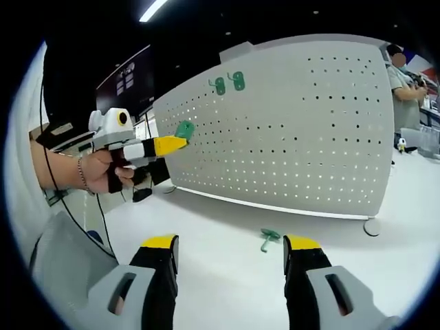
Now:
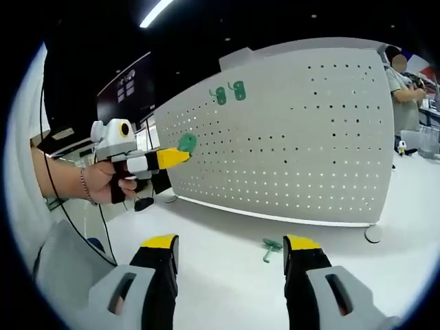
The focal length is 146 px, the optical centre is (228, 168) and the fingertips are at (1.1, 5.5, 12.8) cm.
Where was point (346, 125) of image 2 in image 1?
[346, 116]
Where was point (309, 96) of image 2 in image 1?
[309, 87]
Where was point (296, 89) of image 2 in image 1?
[295, 81]
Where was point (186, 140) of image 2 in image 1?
[183, 127]
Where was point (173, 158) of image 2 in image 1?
[170, 145]
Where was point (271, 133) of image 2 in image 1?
[270, 123]
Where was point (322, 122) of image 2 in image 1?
[321, 112]
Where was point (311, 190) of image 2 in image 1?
[310, 181]
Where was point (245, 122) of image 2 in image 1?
[244, 112]
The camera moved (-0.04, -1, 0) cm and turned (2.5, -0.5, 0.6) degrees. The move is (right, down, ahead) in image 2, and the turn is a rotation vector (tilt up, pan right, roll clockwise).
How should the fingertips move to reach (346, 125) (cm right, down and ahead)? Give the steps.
In image 1: (346, 116)
Lens distortion: too large to triangulate
Depth: about 18.9 cm
Right of the camera: about 21.4 cm
Down from the camera: about -7.8 cm
From the fingertips = (right, down, depth) - fingertips = (21.4, -7.8, 18.9) - (1.1, 5.5, 12.8) = (20.3, -13.3, 6.1) cm
Is that point where the fingertips would close? no
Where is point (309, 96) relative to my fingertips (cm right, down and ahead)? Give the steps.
In image 1: (309, 87)
Lens distortion: too large to triangulate
Depth: about 21.2 cm
Right of the camera: about 14.9 cm
Down from the camera: about -13.1 cm
From the fingertips = (right, down, depth) - fingertips = (14.9, -13.1, 21.2) - (1.1, 5.5, 12.8) = (13.8, -18.6, 8.4) cm
Is that point where the fingertips would close? no
